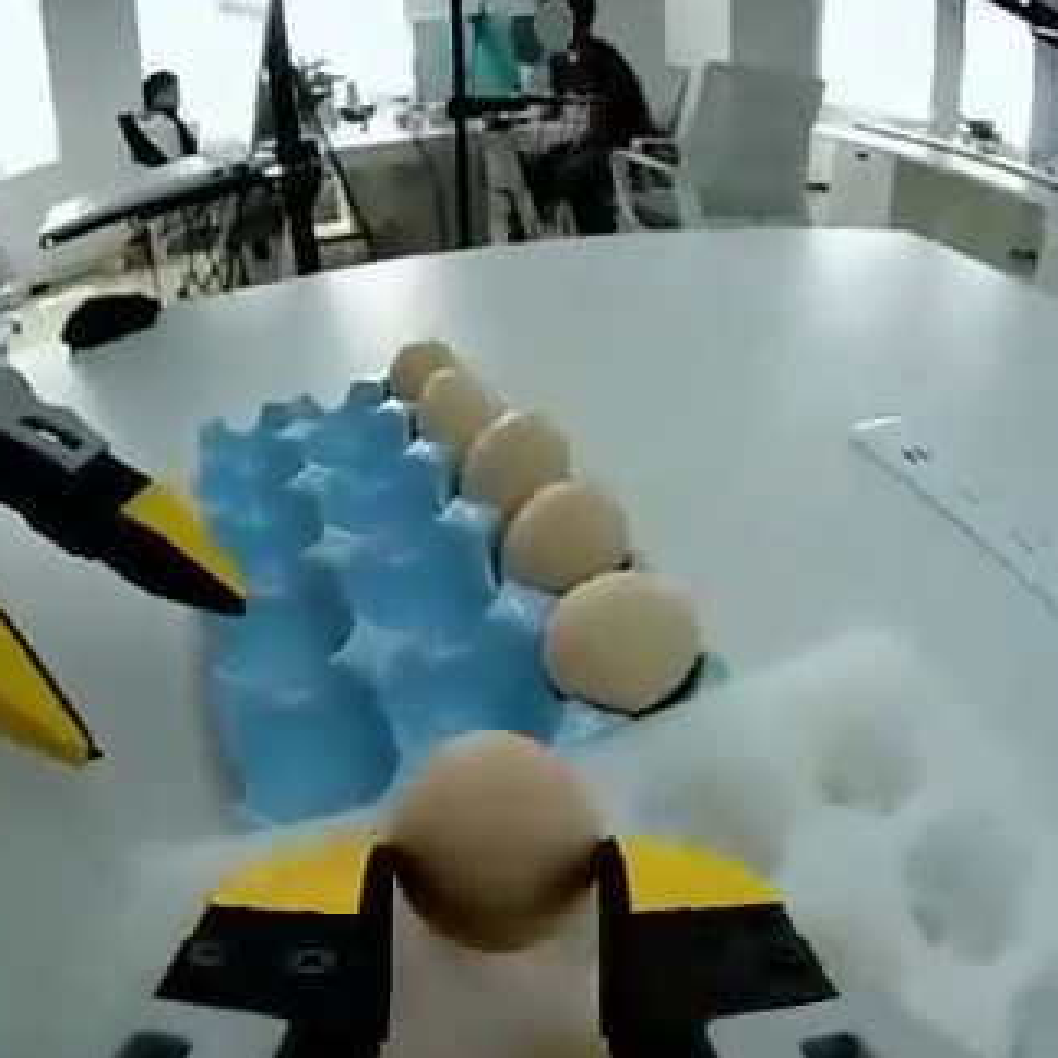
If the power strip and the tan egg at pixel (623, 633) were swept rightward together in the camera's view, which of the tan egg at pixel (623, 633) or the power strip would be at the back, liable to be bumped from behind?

The tan egg

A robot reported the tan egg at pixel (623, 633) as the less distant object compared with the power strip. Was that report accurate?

Yes

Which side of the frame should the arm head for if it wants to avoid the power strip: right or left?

Left

